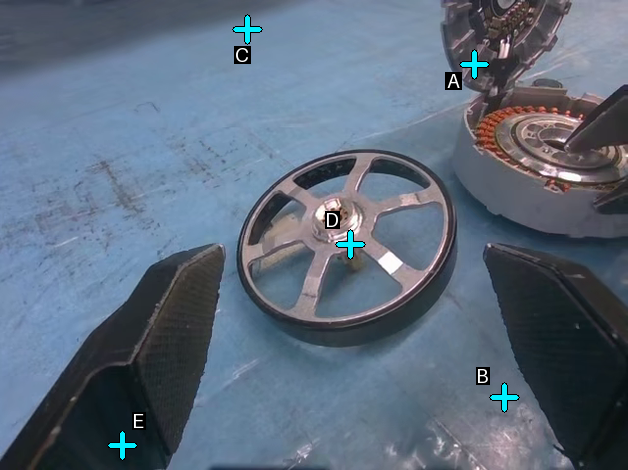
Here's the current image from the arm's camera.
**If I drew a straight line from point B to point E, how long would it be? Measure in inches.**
4.5 inches

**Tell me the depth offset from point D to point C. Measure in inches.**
10.0 inches

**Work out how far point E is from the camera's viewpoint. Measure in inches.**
2.4 inches

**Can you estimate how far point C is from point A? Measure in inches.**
11.3 inches

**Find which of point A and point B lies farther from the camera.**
point A

